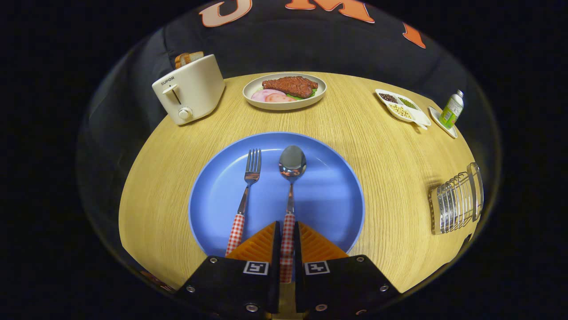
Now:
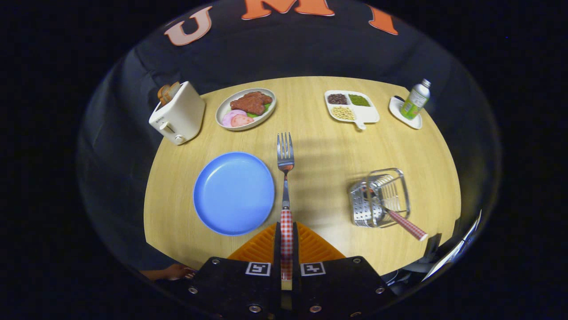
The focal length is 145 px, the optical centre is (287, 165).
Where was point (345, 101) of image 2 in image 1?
[396, 101]
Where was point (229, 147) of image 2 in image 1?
[262, 129]
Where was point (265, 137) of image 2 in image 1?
[316, 121]
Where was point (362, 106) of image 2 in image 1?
[413, 108]
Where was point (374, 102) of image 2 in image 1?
[419, 106]
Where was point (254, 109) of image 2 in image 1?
[297, 89]
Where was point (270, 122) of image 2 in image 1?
[320, 107]
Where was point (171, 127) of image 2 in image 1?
[178, 95]
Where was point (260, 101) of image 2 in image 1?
[306, 83]
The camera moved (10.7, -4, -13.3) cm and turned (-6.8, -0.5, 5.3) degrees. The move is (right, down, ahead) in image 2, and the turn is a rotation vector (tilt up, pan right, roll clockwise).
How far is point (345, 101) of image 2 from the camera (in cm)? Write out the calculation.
Match in image 1: (396, 101)
Lens distortion: too large to triangulate
Depth by eye ≈ 38.2 cm
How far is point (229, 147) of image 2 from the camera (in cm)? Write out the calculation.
Match in image 1: (262, 129)
Lens distortion: too large to triangulate
Depth by eye ≈ 37.3 cm
